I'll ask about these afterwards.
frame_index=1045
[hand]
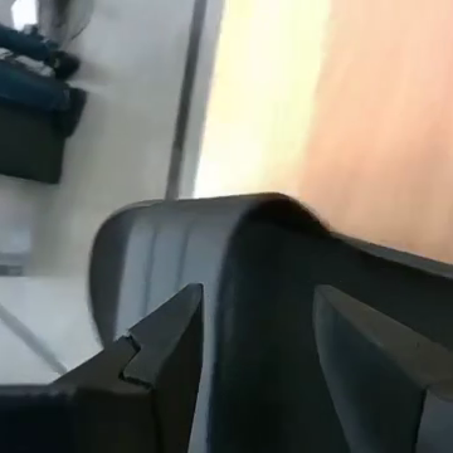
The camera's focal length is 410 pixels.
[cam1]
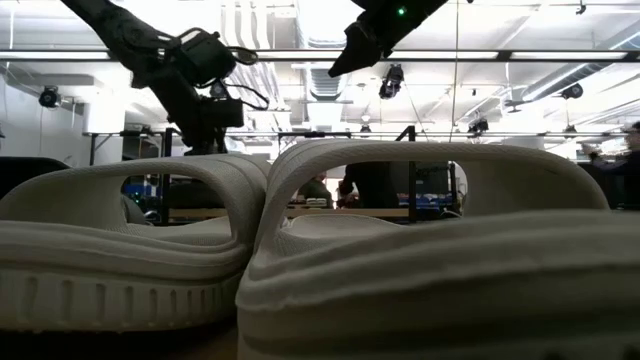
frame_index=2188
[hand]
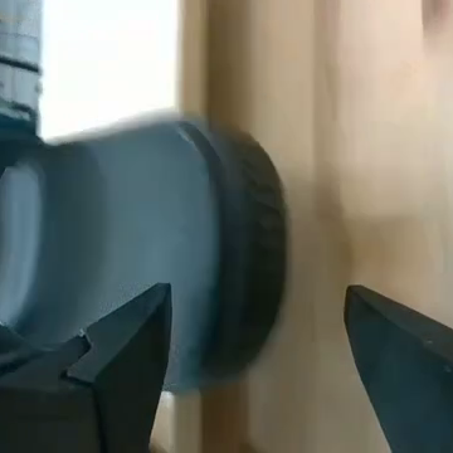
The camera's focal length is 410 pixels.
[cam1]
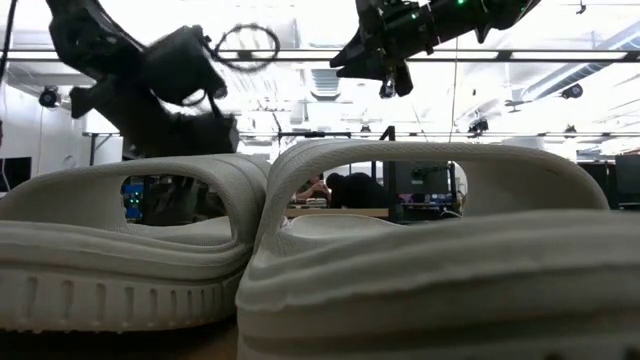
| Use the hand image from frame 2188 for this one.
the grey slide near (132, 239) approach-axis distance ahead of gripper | 28 mm |
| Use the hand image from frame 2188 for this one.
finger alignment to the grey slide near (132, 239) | 39 mm to the left, 7 mm up |
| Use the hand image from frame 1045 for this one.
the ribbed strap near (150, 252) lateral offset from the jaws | 39 mm to the left |
